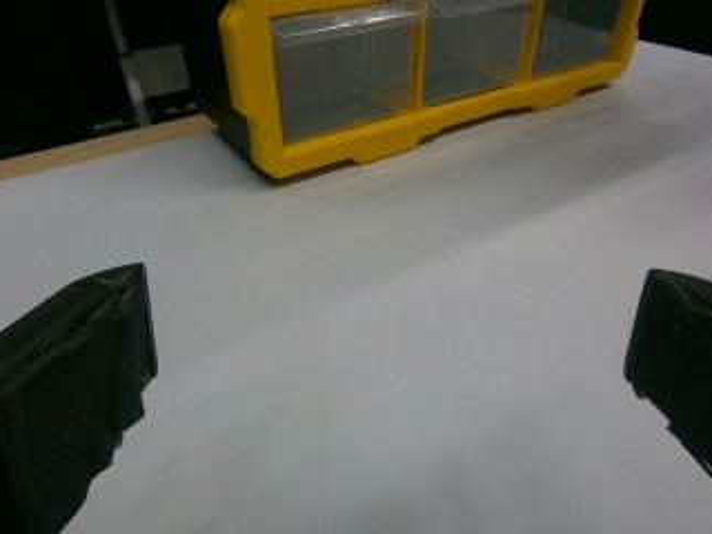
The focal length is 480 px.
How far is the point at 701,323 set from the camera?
0.221 ft

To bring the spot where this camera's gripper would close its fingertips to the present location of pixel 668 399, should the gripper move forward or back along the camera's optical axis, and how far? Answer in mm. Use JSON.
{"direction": "back", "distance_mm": 39}

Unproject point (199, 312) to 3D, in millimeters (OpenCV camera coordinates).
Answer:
(-79, 23, 242)

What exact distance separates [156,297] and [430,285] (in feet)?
0.47

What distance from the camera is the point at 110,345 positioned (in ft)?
0.24

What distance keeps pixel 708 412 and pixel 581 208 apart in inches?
10.69

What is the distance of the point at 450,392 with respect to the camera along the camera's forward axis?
0.20 metres

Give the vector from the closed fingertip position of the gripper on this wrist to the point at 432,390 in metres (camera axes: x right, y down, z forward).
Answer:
(0.025, 0.044, 0.089)

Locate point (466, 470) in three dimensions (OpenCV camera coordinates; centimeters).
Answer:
(4.0, 7.3, 17.5)

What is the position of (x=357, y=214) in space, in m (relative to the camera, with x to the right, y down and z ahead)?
(0.001, -0.034, 0.312)

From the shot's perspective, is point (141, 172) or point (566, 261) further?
point (141, 172)

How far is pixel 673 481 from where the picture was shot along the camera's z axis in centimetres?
17.1

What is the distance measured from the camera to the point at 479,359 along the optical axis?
0.707 feet

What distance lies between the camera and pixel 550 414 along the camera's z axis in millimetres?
193

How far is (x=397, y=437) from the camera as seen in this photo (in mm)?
185

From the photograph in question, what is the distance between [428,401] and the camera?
0.650 feet

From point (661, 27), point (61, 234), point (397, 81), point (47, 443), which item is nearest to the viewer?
point (47, 443)

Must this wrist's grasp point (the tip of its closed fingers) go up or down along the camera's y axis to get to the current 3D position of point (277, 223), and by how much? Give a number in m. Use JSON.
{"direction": "up", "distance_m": 0.035}

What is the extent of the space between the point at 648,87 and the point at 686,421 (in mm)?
524

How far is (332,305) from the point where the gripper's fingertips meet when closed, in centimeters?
13.3

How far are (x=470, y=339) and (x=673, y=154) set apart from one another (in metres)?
0.27

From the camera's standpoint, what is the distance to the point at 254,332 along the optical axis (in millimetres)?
230

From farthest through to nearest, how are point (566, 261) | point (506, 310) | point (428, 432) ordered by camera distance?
point (566, 261) > point (506, 310) > point (428, 432)

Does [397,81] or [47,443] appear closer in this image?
[47,443]

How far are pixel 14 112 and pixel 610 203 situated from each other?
1.89m

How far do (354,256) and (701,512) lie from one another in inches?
7.29

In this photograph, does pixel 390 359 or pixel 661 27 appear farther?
pixel 661 27
